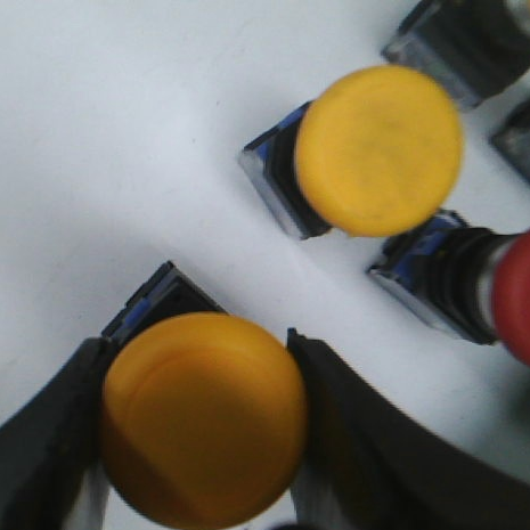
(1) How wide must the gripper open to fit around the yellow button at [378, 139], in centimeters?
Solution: 3.7 cm
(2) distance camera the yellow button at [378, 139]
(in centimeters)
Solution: 12.2 cm
